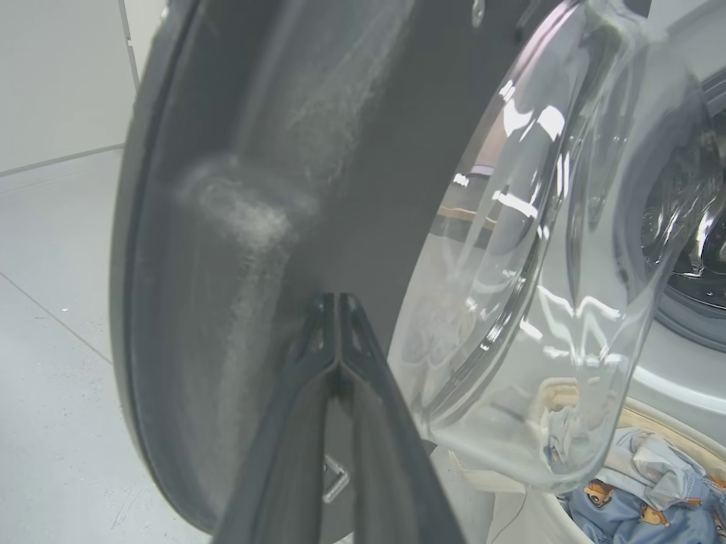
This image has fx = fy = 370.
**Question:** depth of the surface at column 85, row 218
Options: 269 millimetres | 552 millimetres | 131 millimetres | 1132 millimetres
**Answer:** 1132 millimetres

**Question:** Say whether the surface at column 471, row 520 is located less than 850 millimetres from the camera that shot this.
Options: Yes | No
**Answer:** Yes

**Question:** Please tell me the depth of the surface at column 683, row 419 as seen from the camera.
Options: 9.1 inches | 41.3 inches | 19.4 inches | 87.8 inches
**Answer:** 19.4 inches

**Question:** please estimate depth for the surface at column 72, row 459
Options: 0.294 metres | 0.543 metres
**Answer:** 0.543 metres

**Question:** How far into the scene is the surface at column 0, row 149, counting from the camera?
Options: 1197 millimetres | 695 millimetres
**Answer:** 1197 millimetres

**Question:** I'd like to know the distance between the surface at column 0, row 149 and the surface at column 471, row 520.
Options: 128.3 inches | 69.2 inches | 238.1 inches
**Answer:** 69.2 inches

